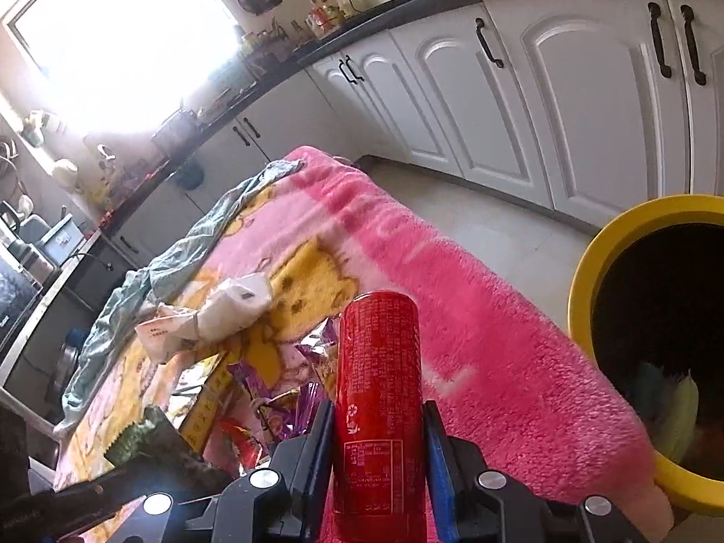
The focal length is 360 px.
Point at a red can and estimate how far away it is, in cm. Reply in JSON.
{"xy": [379, 460], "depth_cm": 9.8}
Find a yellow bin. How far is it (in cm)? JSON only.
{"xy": [666, 252], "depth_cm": 25.0}
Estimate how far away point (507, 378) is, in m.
0.180
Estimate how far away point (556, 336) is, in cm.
18.1
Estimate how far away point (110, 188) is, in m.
1.511
